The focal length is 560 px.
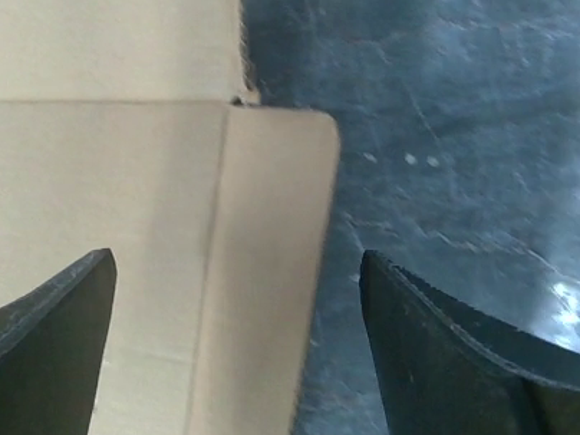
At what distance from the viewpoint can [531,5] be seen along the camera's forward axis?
0.174 m

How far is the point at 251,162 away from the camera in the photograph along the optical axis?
14.5 cm

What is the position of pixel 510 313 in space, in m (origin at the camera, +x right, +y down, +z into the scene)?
(0.068, 0.030, 0.183)

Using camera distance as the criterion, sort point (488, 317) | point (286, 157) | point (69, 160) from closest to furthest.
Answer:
1. point (488, 317)
2. point (286, 157)
3. point (69, 160)

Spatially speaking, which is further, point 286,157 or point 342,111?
point 342,111

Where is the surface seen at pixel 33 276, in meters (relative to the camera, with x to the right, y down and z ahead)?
(-0.086, 0.020, 0.184)

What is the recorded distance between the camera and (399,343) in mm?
116

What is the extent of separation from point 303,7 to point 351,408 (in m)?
0.142

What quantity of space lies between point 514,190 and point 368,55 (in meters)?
0.065

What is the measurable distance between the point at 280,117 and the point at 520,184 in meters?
0.083

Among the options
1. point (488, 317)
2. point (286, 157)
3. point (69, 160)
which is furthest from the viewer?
point (69, 160)

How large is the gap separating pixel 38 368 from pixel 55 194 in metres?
0.102

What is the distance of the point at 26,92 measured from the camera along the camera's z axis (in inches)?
7.53

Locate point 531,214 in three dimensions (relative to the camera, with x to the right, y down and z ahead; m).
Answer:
(0.074, -0.001, 0.178)

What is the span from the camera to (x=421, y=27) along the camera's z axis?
0.607ft

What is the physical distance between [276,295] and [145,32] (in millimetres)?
96

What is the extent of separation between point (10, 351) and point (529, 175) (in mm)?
154

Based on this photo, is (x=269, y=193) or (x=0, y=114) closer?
(x=269, y=193)

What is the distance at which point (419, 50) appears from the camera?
0.186m

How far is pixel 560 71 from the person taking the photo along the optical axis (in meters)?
0.173

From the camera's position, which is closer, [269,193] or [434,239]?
[269,193]

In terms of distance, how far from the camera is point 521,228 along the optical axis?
0.180m

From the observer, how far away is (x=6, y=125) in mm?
194
